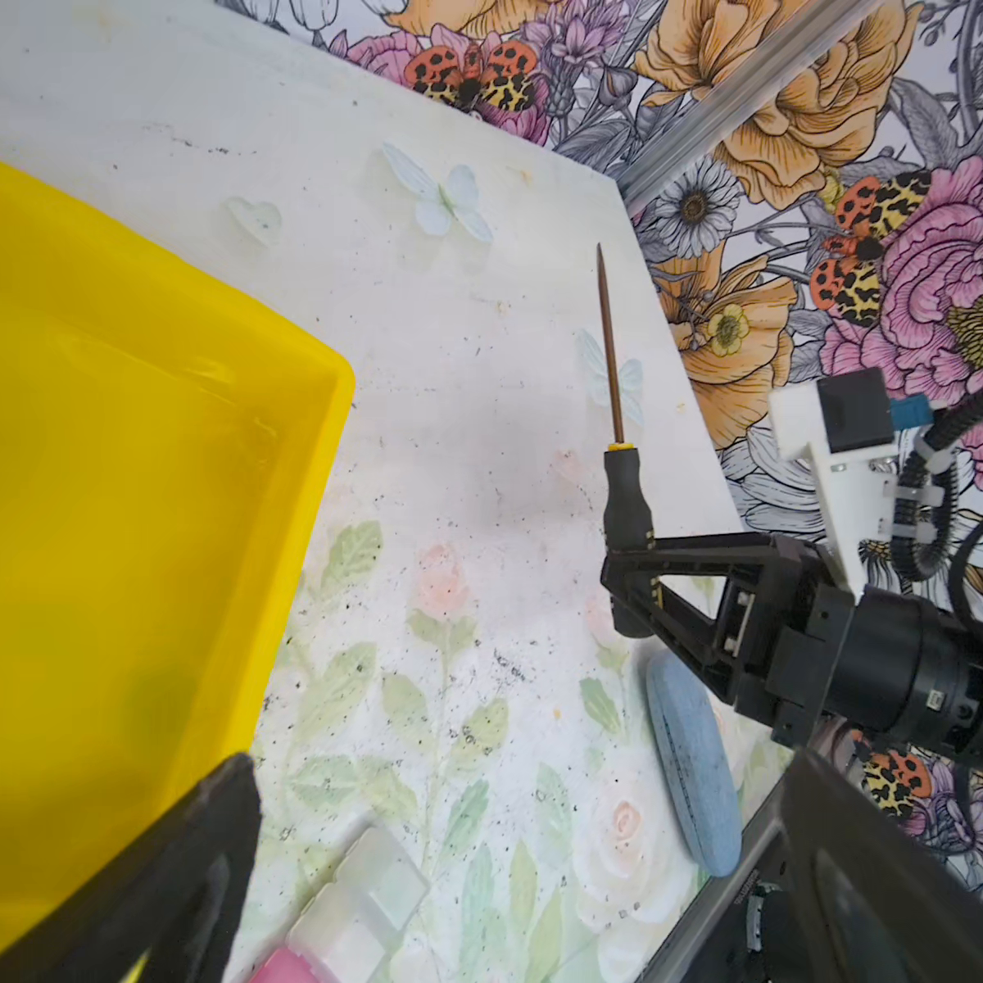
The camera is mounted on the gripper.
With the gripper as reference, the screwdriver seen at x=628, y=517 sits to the right.
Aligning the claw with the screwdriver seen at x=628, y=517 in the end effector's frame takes 49 millimetres to the right and 52 millimetres down.
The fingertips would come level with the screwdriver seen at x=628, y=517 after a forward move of 175 millimetres.
